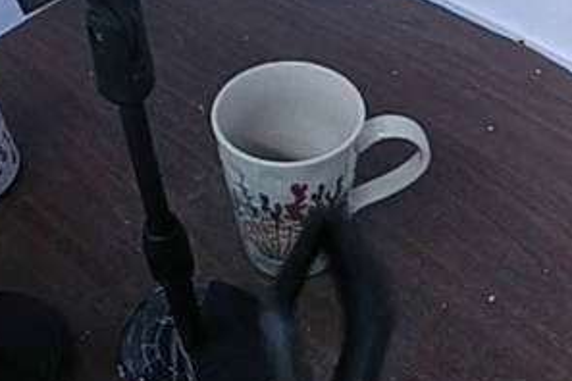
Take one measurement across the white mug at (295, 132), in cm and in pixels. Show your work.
Real size ≈ 10.4 cm
Opposite edges: (252, 67), (340, 200)
Size in the image = √((340 − 252)² + (200 − 67)²) = 159 px
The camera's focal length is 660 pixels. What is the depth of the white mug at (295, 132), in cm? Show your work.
Distance = focal length × real size / size in the image = 660 × 10.4 / 159 = 43.2 cm
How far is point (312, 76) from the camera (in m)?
0.424
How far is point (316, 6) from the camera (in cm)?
70.0
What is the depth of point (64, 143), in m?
0.573
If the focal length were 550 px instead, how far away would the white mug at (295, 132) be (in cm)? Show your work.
Distance = focal length × real size / size in the image = 550 × 10.4 / 159 = 36.0 cm
